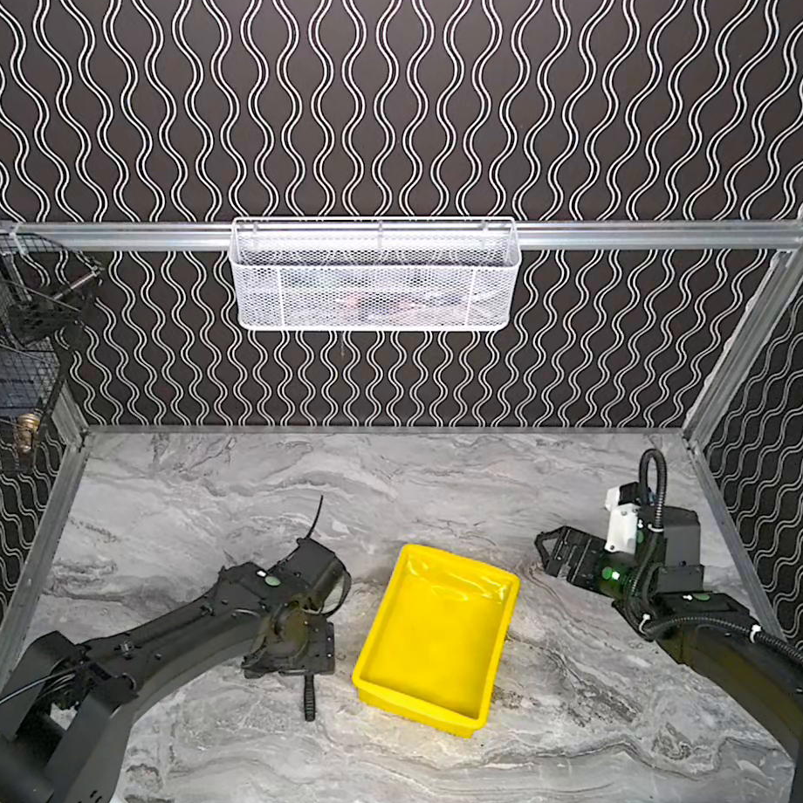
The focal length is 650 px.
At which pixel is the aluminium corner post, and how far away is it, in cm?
(795, 268), 97.2 cm
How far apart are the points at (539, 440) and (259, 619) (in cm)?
78.4
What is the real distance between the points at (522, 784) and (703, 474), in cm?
72.9
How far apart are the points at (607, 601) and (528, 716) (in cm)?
23.4
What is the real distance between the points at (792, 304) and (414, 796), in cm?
92.4
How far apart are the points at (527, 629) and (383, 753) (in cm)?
28.6
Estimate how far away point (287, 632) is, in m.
0.649
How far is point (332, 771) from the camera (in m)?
0.848
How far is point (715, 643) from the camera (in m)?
0.597
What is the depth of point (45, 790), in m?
0.448
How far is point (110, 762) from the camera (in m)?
0.463
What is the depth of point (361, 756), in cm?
86.2
